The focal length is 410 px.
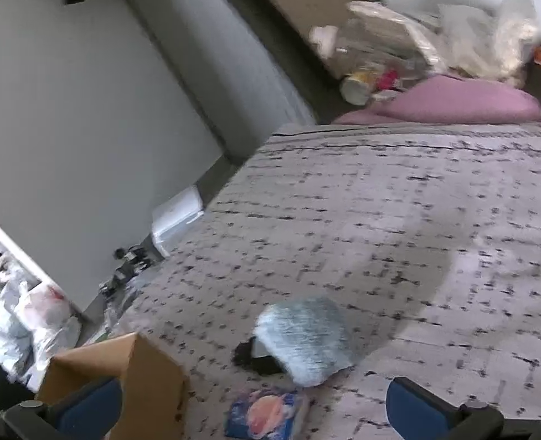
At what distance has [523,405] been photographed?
22.6cm

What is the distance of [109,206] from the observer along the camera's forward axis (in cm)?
138.8

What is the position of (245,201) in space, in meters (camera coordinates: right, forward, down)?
(-0.035, 0.594, -0.027)

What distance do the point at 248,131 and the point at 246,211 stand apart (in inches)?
40.85

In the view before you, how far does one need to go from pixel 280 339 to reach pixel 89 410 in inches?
8.65

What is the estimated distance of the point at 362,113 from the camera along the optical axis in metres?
0.66

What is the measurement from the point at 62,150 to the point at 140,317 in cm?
97.0

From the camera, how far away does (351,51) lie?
0.71 meters

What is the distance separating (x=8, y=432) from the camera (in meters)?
0.06

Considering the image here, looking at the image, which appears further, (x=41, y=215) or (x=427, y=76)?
(x=41, y=215)

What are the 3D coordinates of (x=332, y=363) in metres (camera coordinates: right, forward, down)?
(0.048, 0.299, 0.107)

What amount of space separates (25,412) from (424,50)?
0.69 metres

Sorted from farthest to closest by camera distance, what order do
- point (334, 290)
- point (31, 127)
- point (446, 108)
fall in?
point (31, 127)
point (446, 108)
point (334, 290)

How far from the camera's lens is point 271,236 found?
0.51 meters

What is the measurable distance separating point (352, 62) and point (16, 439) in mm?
785

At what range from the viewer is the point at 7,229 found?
112.7 centimetres

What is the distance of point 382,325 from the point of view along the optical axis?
0.35 m

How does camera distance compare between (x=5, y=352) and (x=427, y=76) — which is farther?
(x=5, y=352)

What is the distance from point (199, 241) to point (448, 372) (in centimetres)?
39.3

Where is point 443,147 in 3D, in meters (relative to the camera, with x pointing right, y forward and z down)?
(0.212, 0.477, -0.094)

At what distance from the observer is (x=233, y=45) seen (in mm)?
1272

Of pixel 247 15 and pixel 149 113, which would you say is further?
pixel 149 113

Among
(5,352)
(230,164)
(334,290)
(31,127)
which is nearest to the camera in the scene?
(334,290)
